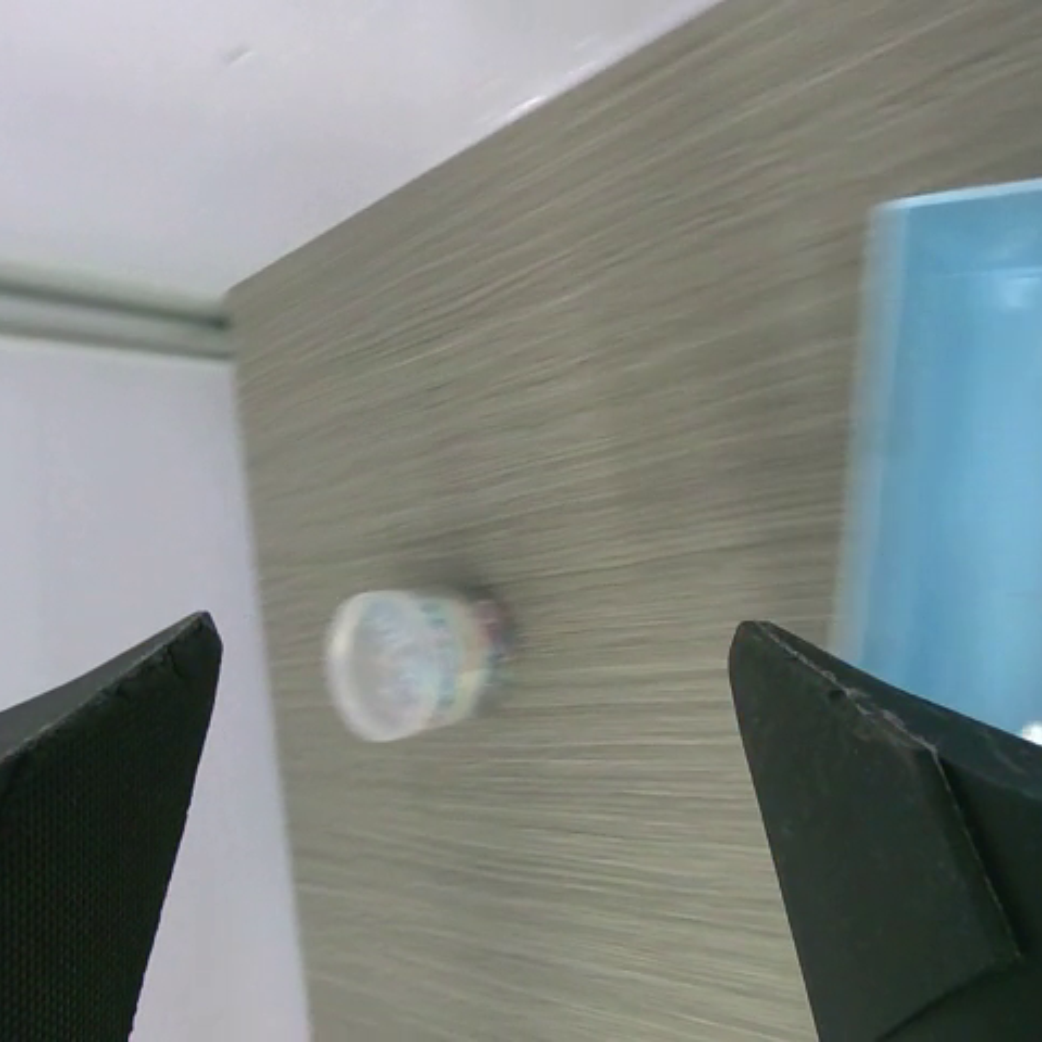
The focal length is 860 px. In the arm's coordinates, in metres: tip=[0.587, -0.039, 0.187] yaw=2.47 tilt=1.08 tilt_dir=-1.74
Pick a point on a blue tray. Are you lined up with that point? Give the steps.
Blue tray: at (1019, 585)
Going straight down, the gripper lands at: (829, 585)
Offset right in the picture ≈ 0.054 m
Offset up in the picture ≈ 0.002 m
Picture right, in the arm's axes = (cos(yaw), sin(yaw)) = (cos(2.47), sin(2.47)) = (-0.783, 0.622)
Picture up, in the arm's axes = (-sin(yaw), cos(yaw)) = (-0.622, -0.783)
Move = offset right × picture right + offset up × picture up = 0.054 × (-0.783, 0.622) + 0.002 × (-0.622, -0.783) = (-0.044, 0.032) m
New position = tip + move = (0.587, -0.039) + (-0.044, 0.032) = (0.543, -0.007) m
Distance to move = √((-0.044)² + 0.032²) = 0.054 m
Lined up (within 0.02 m)? 0.054 ≥ 0.02, so no
